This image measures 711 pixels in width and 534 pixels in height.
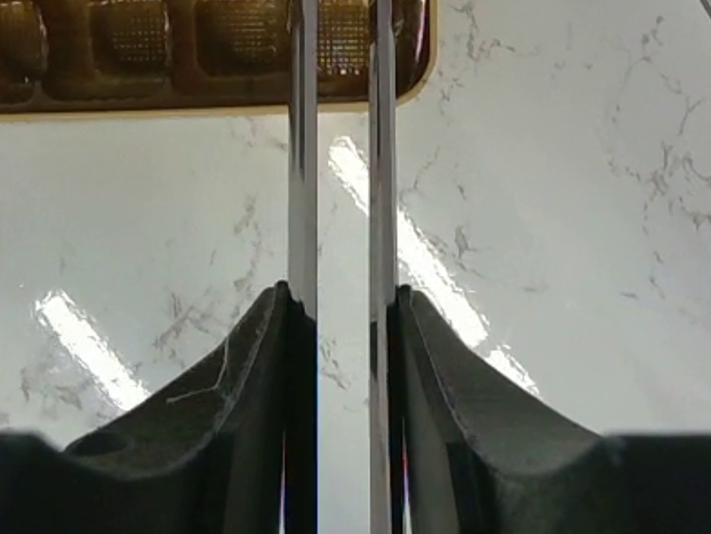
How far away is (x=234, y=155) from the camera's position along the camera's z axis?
0.961 feet

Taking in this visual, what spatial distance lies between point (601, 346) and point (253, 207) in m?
0.170

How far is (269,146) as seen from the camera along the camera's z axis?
0.294 m

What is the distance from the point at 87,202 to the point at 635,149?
23.7cm

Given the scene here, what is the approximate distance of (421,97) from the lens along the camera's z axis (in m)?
0.296

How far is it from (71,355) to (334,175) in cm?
13.5

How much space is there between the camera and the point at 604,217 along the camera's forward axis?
1.034 feet

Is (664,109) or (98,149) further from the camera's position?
(664,109)

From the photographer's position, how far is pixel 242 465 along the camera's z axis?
84 millimetres

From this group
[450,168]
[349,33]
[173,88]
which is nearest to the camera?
[173,88]

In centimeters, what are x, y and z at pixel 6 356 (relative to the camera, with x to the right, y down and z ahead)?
(-14.8, 3.8, 30.1)

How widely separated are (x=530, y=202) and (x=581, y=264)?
0.037 metres

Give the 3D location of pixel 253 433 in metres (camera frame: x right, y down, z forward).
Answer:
(-0.013, 0.021, 0.092)

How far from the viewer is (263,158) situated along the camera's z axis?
29.5 cm

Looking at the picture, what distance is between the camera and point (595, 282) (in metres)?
0.321

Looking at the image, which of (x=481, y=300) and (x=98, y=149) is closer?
(x=98, y=149)

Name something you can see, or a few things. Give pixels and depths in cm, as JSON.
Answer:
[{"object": "gold box", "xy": [140, 108], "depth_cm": 23.1}]

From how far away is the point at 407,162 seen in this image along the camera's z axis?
301mm
